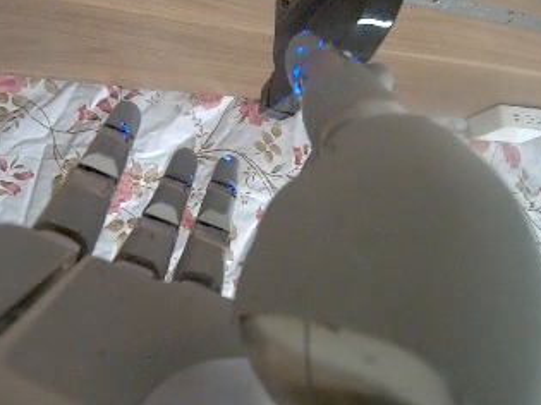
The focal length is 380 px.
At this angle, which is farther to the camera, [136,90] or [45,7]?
[136,90]

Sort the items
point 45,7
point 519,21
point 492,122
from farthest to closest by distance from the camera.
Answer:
1. point 492,122
2. point 519,21
3. point 45,7

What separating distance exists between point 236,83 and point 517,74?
0.462 meters

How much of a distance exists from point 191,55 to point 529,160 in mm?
760

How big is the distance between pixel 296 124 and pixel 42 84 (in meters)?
0.390

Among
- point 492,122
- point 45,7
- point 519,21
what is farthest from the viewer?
point 492,122

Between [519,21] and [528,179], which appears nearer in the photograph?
[519,21]

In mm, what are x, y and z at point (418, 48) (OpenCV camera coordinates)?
(203, -198, 548)

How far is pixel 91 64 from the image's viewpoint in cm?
48.7

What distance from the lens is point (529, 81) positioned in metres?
0.690

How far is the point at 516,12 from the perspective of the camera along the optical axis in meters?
0.492

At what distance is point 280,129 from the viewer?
2.095 feet

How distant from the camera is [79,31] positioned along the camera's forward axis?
1.394 feet

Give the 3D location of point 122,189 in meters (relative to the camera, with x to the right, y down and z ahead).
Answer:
(-0.213, -0.017, 0.534)

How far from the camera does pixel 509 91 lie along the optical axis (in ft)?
2.374

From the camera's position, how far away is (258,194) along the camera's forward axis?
1.951 feet

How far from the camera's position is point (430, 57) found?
1.873ft

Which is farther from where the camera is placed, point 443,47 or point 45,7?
point 443,47

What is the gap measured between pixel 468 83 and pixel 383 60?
7.75 inches

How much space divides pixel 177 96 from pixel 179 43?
12.4 cm

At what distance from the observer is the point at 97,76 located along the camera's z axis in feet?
1.696

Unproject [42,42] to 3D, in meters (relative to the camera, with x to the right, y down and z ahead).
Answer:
(-0.274, -0.178, 0.434)

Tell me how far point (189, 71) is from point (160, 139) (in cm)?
10.5
